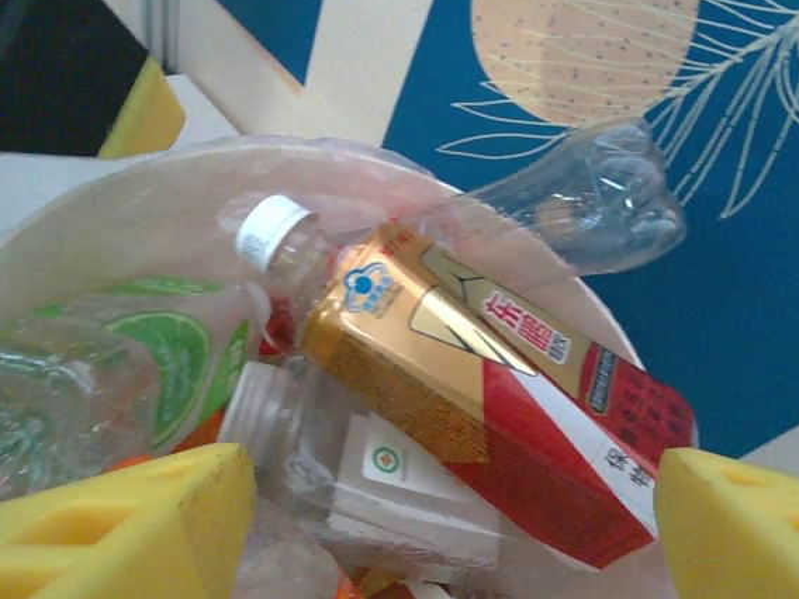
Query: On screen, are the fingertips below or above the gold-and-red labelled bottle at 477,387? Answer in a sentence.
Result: The fingertips appear below the gold-and-red labelled bottle at 477,387 in the image.
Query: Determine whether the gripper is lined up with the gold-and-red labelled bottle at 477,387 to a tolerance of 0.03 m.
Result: no
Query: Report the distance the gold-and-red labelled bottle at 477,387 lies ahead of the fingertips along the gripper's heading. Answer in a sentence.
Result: Projected onto the approach axis, the distance from the fingertips to the gold-and-red labelled bottle at 477,387 comes to 3.0 in.
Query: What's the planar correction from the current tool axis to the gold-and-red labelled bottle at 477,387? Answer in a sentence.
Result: The gripper should go 0.3 in to the right and 1.6 in down.
